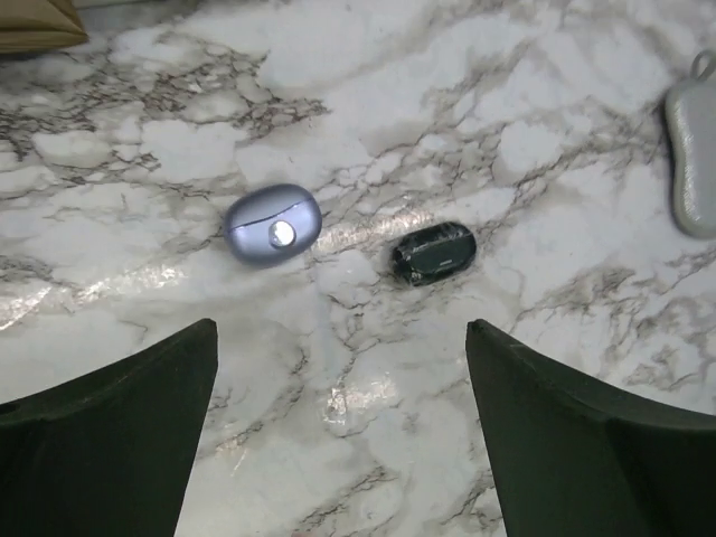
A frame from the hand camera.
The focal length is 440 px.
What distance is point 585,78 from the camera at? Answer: 15.5 inches
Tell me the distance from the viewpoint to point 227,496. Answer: 11.0 inches
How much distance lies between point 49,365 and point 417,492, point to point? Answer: 10.1 inches
